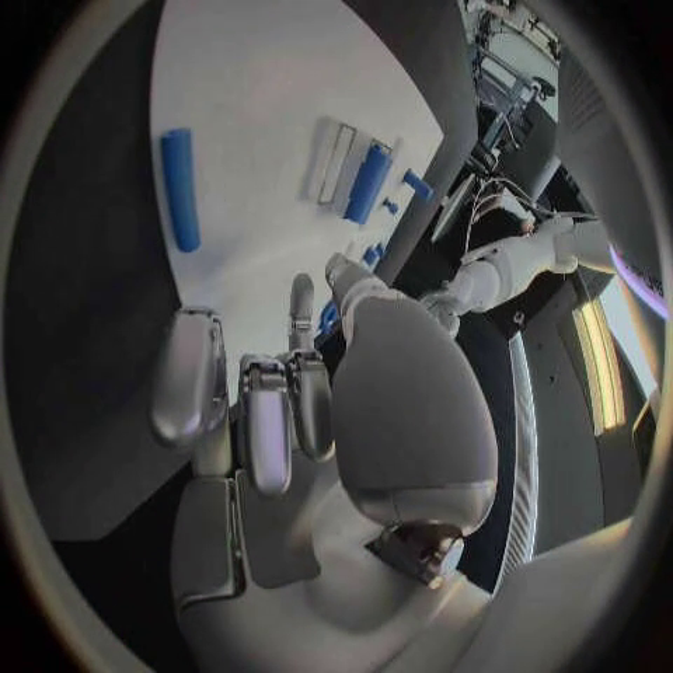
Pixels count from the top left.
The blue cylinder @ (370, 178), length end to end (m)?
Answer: 0.060 meters.
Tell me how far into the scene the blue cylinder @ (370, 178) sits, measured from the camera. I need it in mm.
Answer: 138 millimeters.
